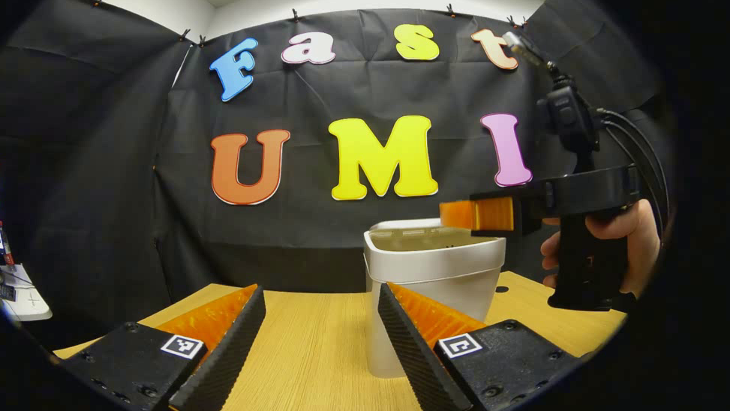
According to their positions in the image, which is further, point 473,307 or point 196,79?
point 196,79

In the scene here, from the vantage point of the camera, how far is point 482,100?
0.780 meters

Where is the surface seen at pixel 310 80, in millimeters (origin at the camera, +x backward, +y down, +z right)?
(-768, -530, -190)

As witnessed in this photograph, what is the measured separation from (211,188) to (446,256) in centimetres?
80.1

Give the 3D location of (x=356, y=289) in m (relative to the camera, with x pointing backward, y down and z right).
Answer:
(-0.764, 0.322, -0.019)

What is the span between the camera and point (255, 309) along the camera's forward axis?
0.120 metres

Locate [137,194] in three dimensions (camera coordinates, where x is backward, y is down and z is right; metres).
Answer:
(-0.581, -0.026, -0.818)

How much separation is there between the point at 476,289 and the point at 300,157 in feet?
2.207

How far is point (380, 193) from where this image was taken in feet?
2.520

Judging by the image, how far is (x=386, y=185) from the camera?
2.521 feet

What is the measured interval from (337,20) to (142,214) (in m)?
1.251

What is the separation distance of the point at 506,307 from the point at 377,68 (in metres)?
0.991

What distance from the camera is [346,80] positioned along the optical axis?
0.774 meters

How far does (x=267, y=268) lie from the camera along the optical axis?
742mm

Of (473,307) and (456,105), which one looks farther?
(456,105)

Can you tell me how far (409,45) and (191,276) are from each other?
139.6 centimetres

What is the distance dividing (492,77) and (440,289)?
0.976 m

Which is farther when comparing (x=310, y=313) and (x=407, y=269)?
(x=310, y=313)

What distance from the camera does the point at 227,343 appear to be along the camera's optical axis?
7.7cm

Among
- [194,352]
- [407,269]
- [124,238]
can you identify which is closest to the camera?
[194,352]

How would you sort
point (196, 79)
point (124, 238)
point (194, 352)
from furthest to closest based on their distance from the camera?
point (196, 79) > point (124, 238) > point (194, 352)

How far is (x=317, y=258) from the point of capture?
2.468ft

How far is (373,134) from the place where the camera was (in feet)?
2.509
